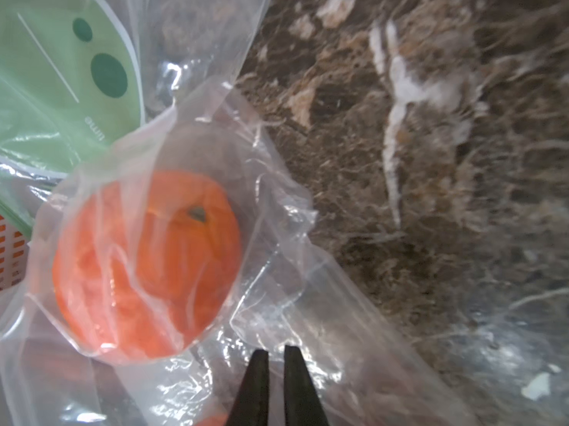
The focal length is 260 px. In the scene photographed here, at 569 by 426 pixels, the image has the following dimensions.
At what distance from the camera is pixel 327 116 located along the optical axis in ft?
0.36

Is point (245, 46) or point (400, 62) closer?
point (400, 62)

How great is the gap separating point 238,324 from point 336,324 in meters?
0.06

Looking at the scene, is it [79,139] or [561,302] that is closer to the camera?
[561,302]

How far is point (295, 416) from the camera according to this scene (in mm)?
65

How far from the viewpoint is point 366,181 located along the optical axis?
0.11 m

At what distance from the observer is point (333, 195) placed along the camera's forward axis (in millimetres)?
113

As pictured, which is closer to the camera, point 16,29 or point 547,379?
point 547,379

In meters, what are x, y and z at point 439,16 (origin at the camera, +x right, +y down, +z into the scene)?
(0.052, -0.061, 0.088)

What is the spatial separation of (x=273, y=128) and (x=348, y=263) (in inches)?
2.61

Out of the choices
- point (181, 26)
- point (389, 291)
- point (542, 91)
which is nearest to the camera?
point (542, 91)

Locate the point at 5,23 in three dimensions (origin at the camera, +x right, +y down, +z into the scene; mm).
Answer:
(-127, -80, 113)

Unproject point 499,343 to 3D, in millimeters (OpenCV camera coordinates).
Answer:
(77, 44, 95)

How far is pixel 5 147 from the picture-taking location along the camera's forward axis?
0.13 m

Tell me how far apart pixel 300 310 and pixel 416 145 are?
3.31 inches

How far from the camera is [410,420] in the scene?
112mm

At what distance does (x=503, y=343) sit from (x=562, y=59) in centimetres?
8.7

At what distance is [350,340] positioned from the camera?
0.391 ft

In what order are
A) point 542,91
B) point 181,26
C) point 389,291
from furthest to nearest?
point 181,26 → point 389,291 → point 542,91

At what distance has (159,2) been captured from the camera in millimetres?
137

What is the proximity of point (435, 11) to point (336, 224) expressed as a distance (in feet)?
0.26

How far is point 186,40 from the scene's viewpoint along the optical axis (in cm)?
13.3

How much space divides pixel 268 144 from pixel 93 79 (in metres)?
0.09
